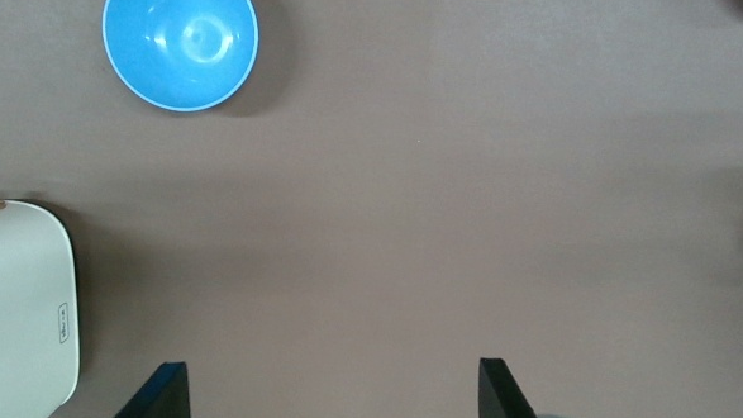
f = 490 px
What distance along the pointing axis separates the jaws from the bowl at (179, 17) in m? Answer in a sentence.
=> The forward offset of the bowl at (179, 17) from the gripper's fingertips along the approach axis is 0.32 meters.
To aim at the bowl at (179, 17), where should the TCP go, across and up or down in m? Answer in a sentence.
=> Along its own axes, the gripper should go toward the bowl at (179, 17) by 0.17 meters to the left and 0.19 meters up.
